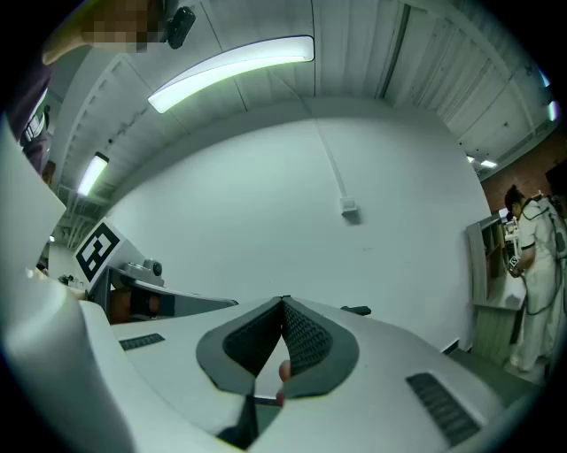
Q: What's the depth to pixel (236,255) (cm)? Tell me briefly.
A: Along the camera's viewing axis, pixel (236,255) is 78.1 cm out.
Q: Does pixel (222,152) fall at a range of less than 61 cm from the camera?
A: No
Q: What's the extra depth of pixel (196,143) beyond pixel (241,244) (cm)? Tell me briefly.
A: Depth-wise, pixel (196,143) exceeds pixel (241,244) by 30.8 cm.
